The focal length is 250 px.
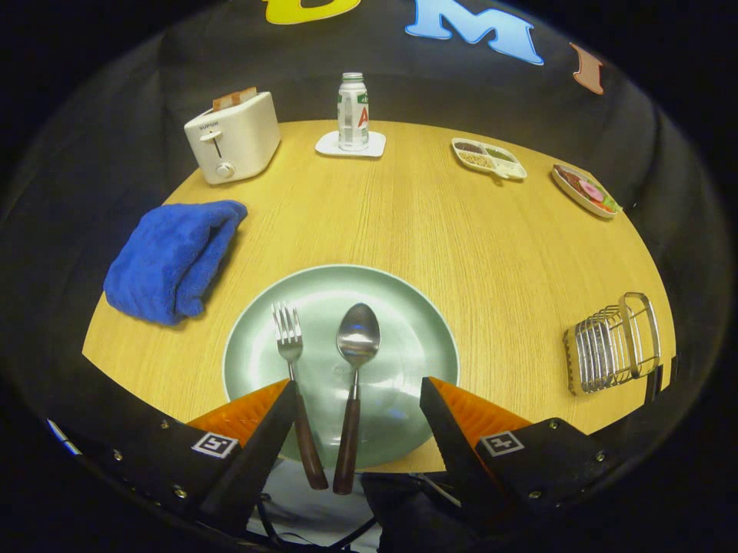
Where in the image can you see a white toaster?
[234, 138]

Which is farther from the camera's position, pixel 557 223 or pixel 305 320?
pixel 557 223

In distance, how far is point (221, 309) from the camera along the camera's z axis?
224 millimetres

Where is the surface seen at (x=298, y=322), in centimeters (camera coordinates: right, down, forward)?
(-6.4, 4.8, 21.6)

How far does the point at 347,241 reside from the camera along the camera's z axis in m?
0.288

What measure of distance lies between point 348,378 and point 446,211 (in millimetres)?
279

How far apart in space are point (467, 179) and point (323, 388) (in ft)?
1.407

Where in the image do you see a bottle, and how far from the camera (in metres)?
[353, 111], 0.333 metres

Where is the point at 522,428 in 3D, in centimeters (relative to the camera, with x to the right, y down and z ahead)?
(6.5, 7.2, 6.7)

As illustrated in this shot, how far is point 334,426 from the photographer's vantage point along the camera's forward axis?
16.8 centimetres

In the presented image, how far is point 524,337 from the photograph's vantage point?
0.227 metres

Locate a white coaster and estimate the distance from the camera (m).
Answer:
(329, 146), 0.417 m

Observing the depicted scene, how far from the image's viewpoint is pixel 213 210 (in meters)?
0.220

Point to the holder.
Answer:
(610, 346)

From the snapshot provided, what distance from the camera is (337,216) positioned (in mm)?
311

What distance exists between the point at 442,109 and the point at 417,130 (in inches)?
4.68

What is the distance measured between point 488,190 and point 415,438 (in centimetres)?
42.9

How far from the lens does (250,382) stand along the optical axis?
7.03 inches

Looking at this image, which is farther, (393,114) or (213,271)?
(393,114)

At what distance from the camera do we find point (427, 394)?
0.133 metres

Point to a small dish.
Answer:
(586, 190)

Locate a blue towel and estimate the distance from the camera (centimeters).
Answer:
[172,257], 18.3 centimeters
